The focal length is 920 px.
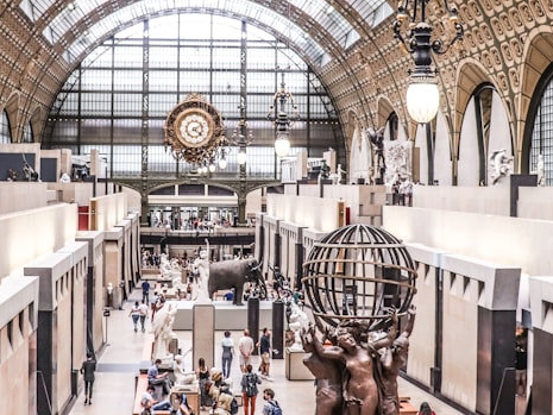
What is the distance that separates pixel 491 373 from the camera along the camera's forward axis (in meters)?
18.3

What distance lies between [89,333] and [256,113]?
44744mm

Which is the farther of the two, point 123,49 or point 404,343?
point 123,49

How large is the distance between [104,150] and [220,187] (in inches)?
353

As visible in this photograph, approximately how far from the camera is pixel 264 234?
2013 inches

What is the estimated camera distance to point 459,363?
790 inches

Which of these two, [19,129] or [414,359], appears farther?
[19,129]

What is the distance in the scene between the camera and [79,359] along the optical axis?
73.0ft

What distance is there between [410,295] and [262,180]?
187 ft

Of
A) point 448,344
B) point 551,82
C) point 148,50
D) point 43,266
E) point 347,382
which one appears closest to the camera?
point 347,382

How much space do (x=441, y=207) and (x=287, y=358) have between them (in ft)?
21.8

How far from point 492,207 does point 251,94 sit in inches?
1797

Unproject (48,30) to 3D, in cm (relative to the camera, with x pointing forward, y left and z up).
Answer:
(5521, 1400, 1085)

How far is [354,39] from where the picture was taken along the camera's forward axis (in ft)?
185

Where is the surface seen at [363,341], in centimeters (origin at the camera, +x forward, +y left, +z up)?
(1071, -98, -152)

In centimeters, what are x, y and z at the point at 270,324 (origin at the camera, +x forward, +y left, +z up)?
(2642, 19, -329)

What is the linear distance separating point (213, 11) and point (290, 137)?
11.0m

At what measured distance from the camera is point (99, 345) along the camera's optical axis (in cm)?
2754

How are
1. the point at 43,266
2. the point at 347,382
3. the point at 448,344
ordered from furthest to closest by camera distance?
the point at 448,344, the point at 43,266, the point at 347,382

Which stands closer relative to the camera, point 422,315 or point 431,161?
point 422,315

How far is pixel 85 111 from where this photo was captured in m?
67.0

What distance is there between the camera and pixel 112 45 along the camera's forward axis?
66700 mm

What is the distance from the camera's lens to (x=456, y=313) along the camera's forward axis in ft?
66.2
